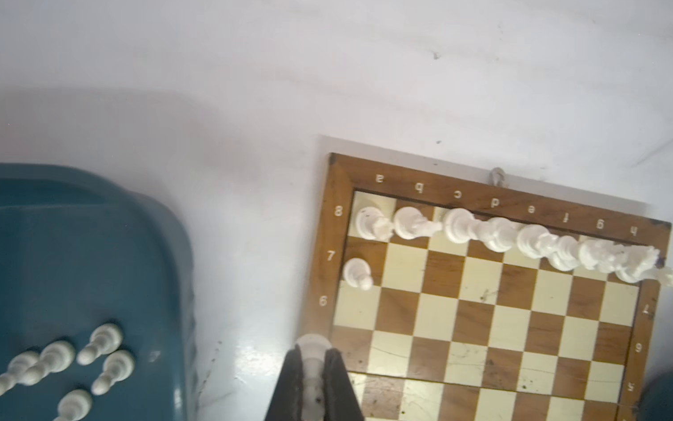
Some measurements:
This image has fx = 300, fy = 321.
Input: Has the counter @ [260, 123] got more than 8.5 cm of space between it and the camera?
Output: Yes
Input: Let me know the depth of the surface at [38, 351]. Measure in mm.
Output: 164
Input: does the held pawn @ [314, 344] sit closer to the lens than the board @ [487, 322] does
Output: Yes
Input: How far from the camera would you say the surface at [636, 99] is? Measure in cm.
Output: 22.9
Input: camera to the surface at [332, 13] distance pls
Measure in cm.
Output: 18.5
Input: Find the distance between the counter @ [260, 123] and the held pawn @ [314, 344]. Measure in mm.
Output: 128
